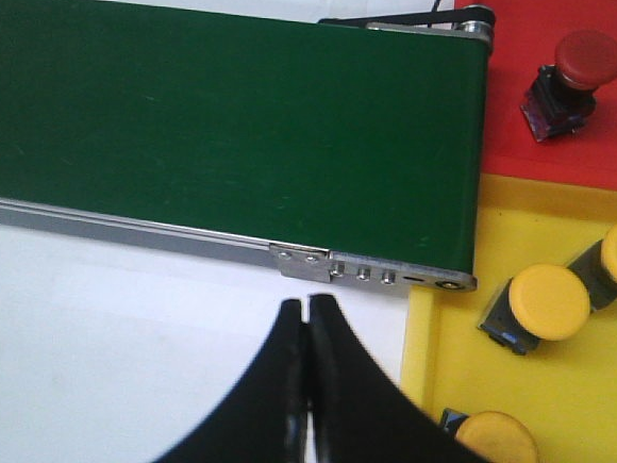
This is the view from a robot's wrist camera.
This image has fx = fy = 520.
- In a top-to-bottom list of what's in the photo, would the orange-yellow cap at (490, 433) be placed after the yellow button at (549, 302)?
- Yes.
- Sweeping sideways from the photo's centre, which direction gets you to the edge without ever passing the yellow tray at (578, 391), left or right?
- Left.
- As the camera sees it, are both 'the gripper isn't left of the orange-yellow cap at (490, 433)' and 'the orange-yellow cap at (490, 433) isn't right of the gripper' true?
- No.
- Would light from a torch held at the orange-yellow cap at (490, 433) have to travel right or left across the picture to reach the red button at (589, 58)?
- Right.
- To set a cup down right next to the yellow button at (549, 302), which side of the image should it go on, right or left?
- Right.
